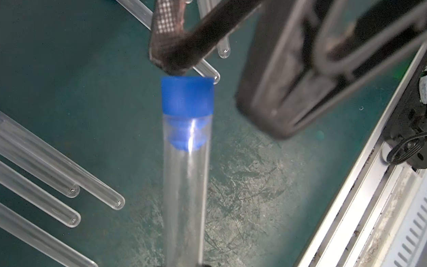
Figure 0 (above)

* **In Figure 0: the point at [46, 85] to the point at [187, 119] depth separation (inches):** 5.1
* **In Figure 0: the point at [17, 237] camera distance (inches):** 6.7
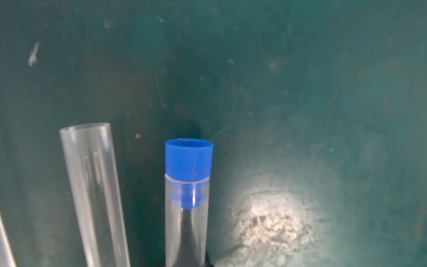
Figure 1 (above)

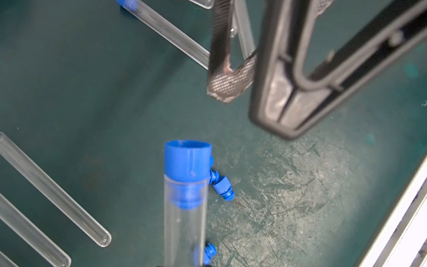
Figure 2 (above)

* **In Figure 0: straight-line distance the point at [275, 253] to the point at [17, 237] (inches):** 9.9
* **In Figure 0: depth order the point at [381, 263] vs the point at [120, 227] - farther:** point at [381, 263]
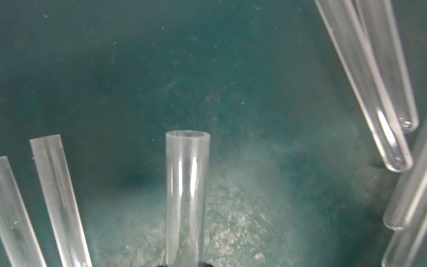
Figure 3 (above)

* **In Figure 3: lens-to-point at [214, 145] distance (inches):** 5.6
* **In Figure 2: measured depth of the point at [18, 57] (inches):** 8.5
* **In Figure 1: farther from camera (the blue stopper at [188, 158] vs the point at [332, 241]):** point at [332, 241]
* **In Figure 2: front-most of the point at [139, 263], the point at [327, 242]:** point at [139, 263]
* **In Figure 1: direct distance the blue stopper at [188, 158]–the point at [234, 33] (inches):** 1.5
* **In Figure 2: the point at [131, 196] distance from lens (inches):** 8.3
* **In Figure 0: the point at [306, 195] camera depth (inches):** 10.8
